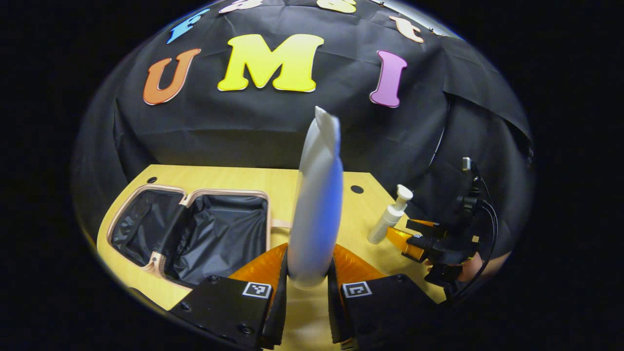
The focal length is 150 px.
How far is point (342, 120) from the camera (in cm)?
50.7
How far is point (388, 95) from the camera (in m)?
0.463
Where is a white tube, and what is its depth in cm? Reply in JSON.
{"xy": [319, 183], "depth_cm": 7.1}
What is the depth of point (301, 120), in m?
0.486
